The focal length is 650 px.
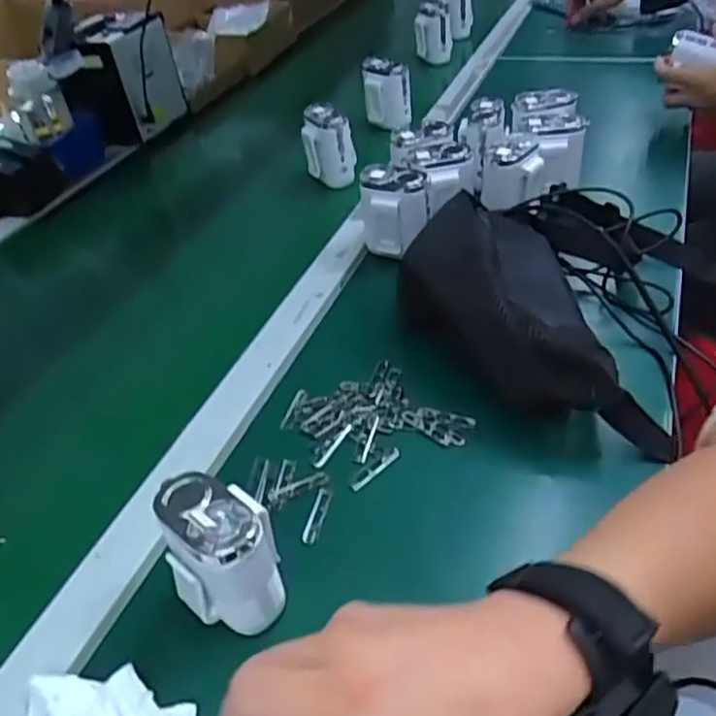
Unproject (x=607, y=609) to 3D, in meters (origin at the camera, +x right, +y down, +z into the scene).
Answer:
(0.098, 0.099, 0.256)

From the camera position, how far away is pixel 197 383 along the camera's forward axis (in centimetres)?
79.7

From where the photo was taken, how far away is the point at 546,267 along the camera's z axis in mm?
522

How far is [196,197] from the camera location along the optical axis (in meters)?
1.05

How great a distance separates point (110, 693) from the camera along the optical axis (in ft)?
1.10

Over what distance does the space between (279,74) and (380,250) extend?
30.55 inches

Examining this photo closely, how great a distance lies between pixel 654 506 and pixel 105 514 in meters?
0.51

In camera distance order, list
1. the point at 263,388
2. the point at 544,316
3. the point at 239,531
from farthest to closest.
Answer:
1. the point at 263,388
2. the point at 544,316
3. the point at 239,531

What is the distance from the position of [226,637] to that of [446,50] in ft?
3.38

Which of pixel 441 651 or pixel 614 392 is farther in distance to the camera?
pixel 614 392

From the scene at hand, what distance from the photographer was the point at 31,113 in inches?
33.39

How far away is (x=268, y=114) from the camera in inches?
46.99

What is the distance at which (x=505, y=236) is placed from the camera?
54.4 centimetres

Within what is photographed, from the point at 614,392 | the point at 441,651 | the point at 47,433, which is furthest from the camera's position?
the point at 47,433

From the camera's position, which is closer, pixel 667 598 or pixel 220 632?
pixel 667 598

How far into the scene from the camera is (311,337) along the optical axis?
0.59 m

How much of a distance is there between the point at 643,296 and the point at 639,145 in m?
0.41

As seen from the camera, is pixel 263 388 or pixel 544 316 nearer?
pixel 544 316

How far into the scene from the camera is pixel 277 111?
47.89 inches

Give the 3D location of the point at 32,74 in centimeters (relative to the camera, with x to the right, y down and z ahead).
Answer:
(-40.3, -35.1, 80.5)

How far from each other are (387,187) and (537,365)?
26.1 cm

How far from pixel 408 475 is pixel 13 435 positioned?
39.9 cm

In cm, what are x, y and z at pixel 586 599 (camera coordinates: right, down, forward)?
(9.2, 9.7, 26.1)
